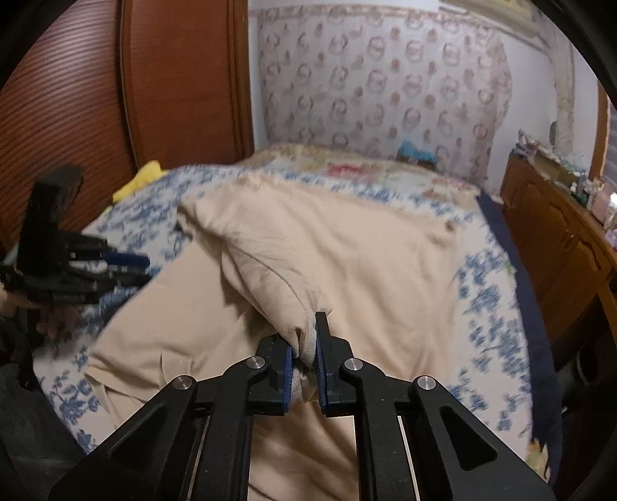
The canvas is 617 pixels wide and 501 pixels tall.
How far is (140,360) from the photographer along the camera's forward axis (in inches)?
5.01

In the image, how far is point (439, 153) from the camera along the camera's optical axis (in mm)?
1652

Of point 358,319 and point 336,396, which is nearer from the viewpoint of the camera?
point 336,396

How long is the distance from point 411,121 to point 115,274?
2.149 metres

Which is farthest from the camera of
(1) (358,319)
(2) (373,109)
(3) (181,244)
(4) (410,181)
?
(2) (373,109)

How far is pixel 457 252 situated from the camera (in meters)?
0.224

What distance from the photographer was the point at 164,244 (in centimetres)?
27.5

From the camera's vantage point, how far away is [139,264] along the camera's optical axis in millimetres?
225

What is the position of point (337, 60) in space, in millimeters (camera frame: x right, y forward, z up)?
(304, 1506, 1667)

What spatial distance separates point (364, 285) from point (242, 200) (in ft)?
0.583

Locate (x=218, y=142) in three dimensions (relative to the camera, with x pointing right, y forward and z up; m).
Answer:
(-0.468, 1.176, 0.638)

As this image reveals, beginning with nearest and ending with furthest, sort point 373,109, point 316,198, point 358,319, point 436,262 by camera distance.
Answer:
point 358,319 → point 436,262 → point 316,198 → point 373,109

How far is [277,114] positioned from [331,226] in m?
2.215

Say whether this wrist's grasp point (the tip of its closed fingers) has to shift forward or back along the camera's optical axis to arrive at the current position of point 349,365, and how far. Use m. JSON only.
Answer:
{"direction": "back", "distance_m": 0.053}

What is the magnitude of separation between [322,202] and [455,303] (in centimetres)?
21.9

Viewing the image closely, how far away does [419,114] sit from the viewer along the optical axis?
1.553 metres

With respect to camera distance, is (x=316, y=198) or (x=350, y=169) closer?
(x=316, y=198)

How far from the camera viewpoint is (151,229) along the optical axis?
1.000ft

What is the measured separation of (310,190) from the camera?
14.32 inches

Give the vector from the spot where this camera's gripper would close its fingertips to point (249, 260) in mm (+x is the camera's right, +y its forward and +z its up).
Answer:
(-44, 62, 33)

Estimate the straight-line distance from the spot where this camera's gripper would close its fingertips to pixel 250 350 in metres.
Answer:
0.059

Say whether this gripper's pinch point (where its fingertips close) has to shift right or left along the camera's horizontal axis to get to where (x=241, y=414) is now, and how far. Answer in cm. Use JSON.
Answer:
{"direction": "left", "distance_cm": 1.8}

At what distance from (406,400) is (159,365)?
0.501 ft

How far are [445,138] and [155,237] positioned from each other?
2126mm

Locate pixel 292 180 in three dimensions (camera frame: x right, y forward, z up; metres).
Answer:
(-0.017, 0.402, 0.131)

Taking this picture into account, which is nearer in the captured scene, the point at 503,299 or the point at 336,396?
the point at 336,396

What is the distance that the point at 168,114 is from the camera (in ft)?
2.629
